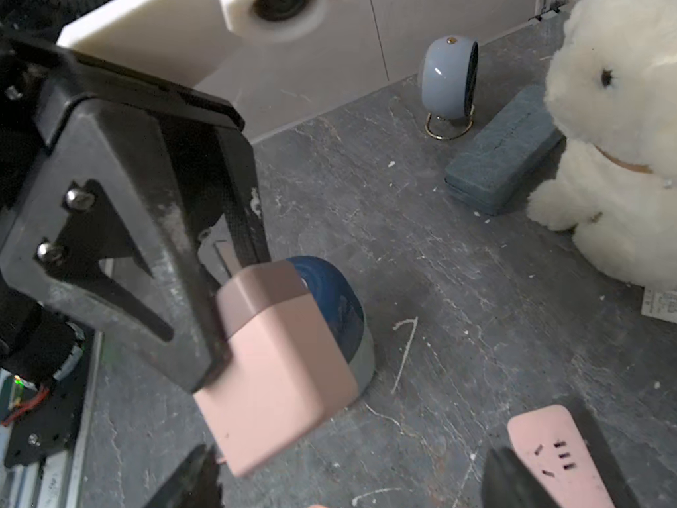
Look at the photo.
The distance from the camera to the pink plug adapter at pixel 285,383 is 11.7 cm.
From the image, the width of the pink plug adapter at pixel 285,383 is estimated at 4.1 cm.
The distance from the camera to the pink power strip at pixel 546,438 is 30.4 cm.
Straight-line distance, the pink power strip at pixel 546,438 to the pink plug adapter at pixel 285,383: 26.0 cm.
